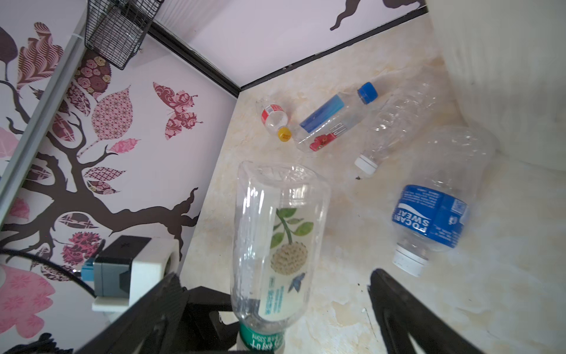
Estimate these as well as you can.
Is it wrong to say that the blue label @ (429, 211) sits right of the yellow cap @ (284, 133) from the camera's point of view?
no
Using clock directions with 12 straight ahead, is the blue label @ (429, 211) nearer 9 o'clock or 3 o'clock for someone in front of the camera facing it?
9 o'clock
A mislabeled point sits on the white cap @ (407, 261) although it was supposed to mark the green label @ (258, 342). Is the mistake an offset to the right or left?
right
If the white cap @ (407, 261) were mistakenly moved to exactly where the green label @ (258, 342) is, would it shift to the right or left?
left
